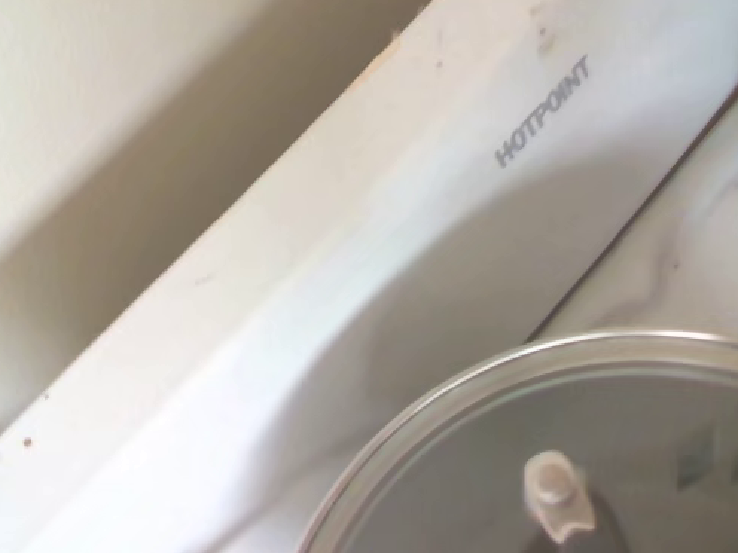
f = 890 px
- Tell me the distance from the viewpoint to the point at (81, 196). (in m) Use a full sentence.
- The point at (81, 196) sits 0.414 meters from the camera.
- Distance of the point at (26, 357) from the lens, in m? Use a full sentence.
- The point at (26, 357) has a depth from the camera of 0.432 meters.
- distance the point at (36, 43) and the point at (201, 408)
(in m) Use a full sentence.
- The estimated distance from the point at (201, 408) to the point at (36, 43) is 0.193 meters.
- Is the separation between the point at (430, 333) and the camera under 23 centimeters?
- No
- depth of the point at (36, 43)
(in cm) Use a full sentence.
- The camera is separated from the point at (36, 43) by 36.7 centimeters.
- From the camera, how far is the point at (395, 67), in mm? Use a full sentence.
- The point at (395, 67) sits 280 millimeters from the camera.
